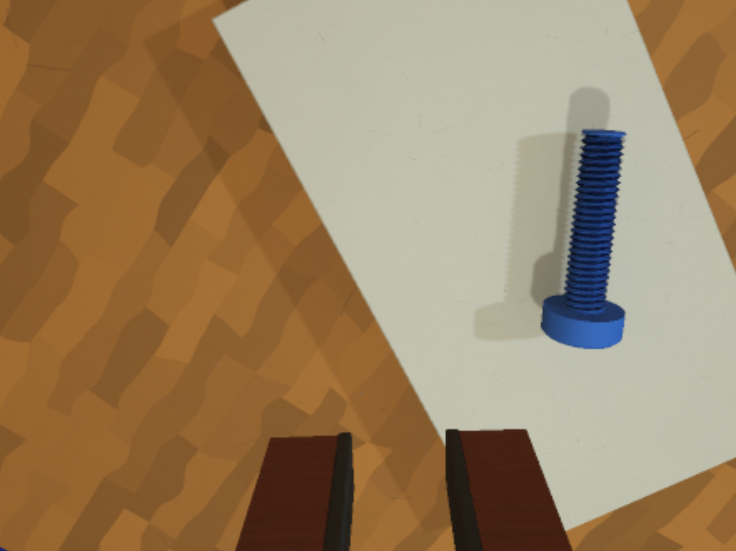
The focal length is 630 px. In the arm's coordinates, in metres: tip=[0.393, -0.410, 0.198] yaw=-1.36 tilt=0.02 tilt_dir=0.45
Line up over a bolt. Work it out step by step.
Bolt: at (589, 251)
Spot straight below the gripper: (394, 247)
Error right in the picture ≈ 0.071 m
Error up in the picture ≈ 0.002 m
Picture right, in the arm's axes = (cos(yaw), sin(yaw)) = (cos(-1.36), sin(-1.36)) = (0.209, -0.978)
Picture up, in the arm's axes = (-sin(yaw), cos(yaw)) = (0.978, 0.209)
Move = error right * picture right + error up * picture up = 0.071 * (0.209, -0.978) + 0.002 * (0.978, 0.209) = (0.017, -0.069) m
Target = tip + move = (0.393, -0.410) + (0.017, -0.069) = (0.410, -0.479) m
Length of the move = sqrt(0.017^2 + (-0.069)^2) = 0.071 m
Lined up before moving (within 0.02 m)? 0.071 >= 0.02, so no
